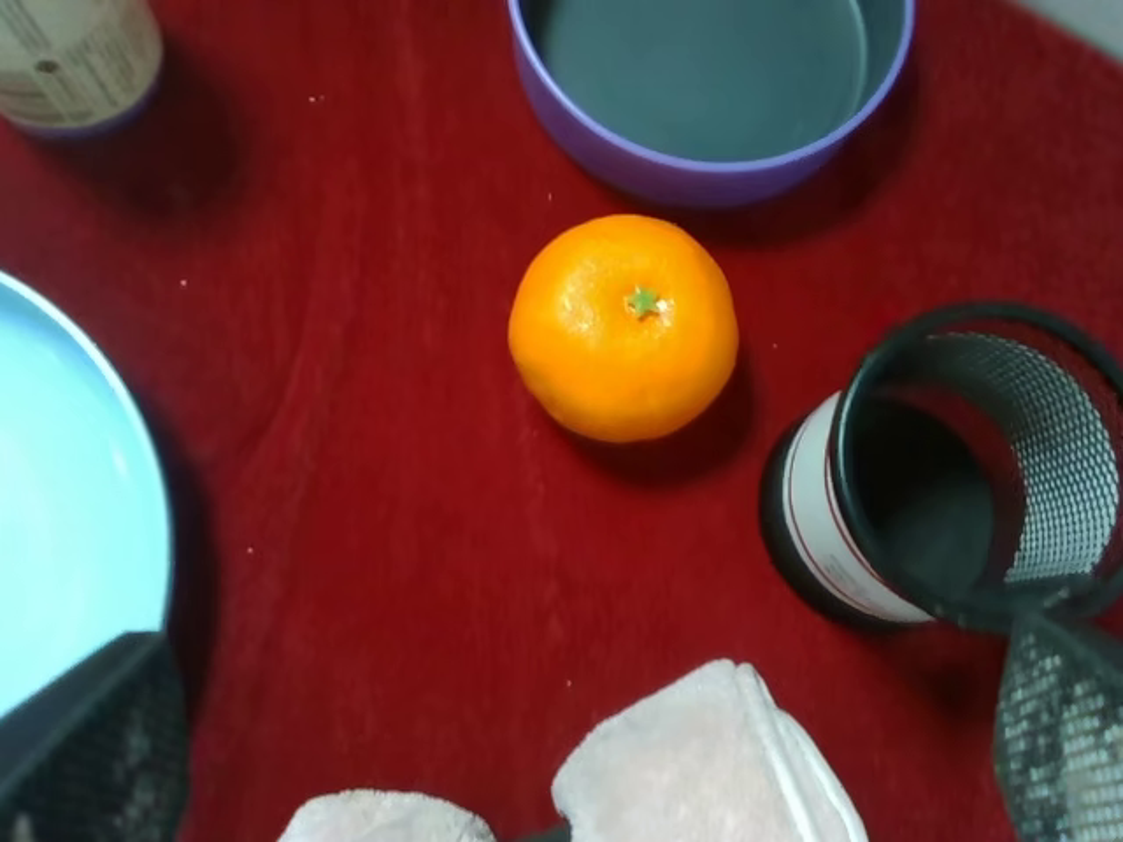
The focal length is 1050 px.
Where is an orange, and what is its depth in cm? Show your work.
Location: (622, 332)
Edge pixels: (544, 248), (704, 408)
Apparent size = sqrt((704 - 544)^2 + (408 - 248)^2) = 226 px
Real size ≈ 7.3 cm
Distance = focal length * real size / apparent size = 1050 * 7.3 / 226 = 33.9 cm
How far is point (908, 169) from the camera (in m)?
0.41
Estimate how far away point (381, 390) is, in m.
0.37
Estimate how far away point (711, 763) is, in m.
0.29
